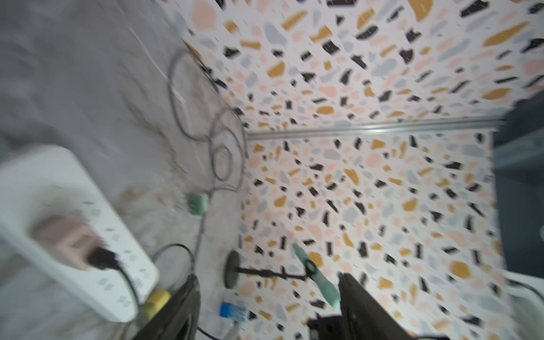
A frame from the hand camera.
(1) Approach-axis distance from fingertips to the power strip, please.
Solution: About 9.8 centimetres
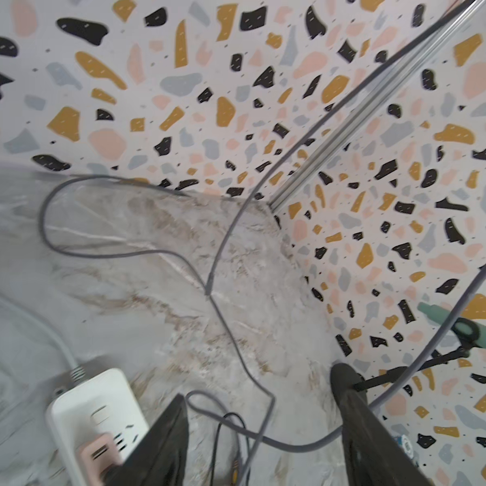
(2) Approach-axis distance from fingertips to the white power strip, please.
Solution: About 12.8 centimetres
